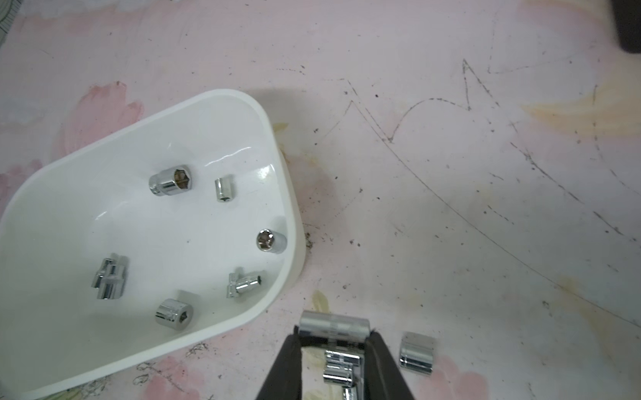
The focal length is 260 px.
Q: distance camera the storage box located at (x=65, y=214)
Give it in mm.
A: Approx. 254 millimeters.
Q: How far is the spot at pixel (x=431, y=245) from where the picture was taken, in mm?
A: Approx. 201 millimeters.
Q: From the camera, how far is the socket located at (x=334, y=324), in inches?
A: Approx. 3.7 inches.
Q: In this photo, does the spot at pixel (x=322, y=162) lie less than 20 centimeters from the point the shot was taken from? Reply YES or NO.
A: NO.
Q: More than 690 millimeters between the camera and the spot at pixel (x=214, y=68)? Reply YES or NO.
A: NO.
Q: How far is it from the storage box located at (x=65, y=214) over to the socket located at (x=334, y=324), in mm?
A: Approx. 297 millimeters.
